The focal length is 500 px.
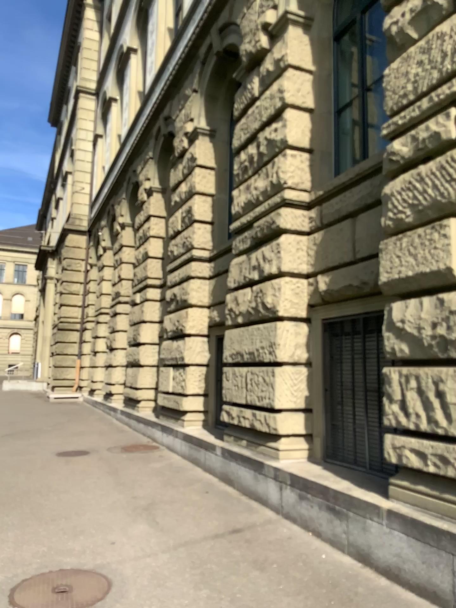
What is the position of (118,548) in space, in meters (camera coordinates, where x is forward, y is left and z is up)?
(3.97, 0.86, -2.00)

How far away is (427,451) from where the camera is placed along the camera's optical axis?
3479 millimetres

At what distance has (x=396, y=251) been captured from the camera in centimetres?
383

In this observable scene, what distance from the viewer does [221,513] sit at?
15.5 ft

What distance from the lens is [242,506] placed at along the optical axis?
4.91m

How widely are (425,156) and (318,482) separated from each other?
2811 millimetres

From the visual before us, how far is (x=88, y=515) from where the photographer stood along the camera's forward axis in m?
4.61

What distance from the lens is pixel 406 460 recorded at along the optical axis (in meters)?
3.64

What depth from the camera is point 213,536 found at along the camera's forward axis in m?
4.21

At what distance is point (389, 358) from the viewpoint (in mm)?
3904

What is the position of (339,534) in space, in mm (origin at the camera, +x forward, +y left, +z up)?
(4027, -906, -1908)

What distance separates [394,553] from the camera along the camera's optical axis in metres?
3.46

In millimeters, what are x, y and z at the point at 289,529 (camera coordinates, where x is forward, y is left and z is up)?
(4445, -557, -2064)

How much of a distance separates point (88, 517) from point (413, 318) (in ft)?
11.0
